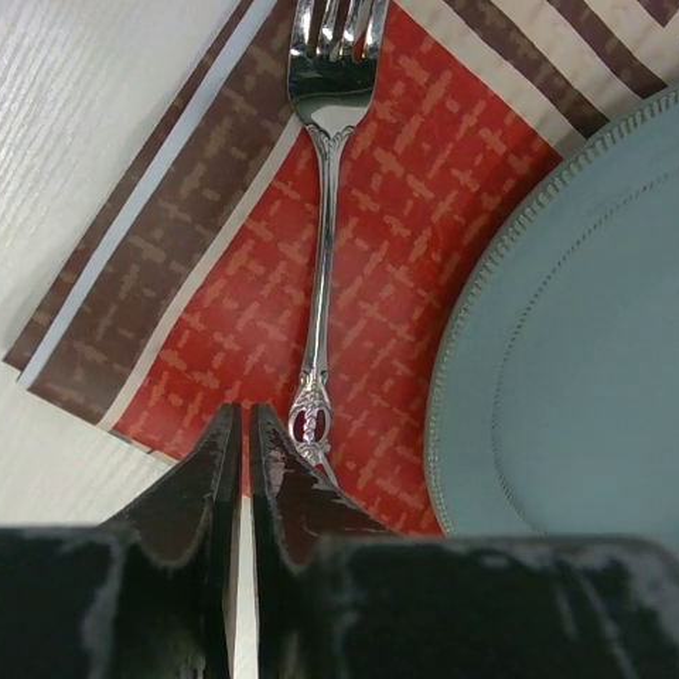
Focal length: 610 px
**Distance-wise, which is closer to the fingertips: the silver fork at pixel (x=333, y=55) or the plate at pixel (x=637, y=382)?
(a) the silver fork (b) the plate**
a

